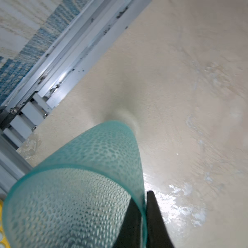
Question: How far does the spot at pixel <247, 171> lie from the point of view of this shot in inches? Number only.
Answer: 7.2

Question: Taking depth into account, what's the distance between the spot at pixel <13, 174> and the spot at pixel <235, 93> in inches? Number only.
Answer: 14.0

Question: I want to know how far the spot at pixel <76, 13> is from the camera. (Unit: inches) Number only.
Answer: 8.2

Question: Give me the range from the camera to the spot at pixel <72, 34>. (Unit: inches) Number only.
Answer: 8.4

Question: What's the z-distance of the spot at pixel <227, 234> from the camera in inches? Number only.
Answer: 8.1

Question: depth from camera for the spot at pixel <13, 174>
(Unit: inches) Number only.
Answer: 9.9

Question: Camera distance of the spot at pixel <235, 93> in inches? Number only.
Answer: 6.6

